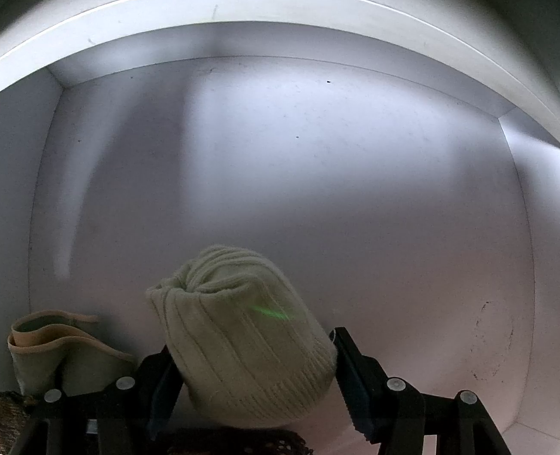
<question>Range to the point at x=240, y=352? No need to be exact.</question>
<answer>7 centimeters</answer>
<question>What is the depth value of the point at x=238, y=357? No need to be exact.</question>
<answer>7 centimeters</answer>
<question>What is the distance between the camera and the point at x=346, y=378? No need to be exact.</question>
<answer>8 centimeters</answer>
<question>Find the real distance, not the image one, between the point at x=188, y=326 and the point at x=346, y=378. No need to be exact.</question>
<answer>6 centimeters</answer>
<question>What is the distance between the camera and the point at x=368, y=374? No need to be exact.</question>
<answer>7 centimeters</answer>
